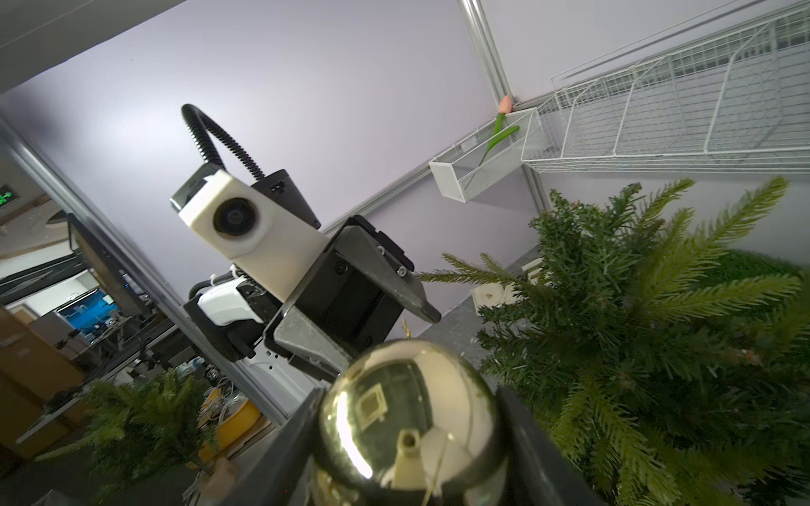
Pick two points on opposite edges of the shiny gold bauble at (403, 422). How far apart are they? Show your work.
Actual size ≈ 4.7 cm
Endpoints: (319, 422), (499, 422)
Size in the image = 499 - 319 = 180 px
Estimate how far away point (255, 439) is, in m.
0.823
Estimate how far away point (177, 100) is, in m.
0.629
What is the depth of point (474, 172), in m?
0.696
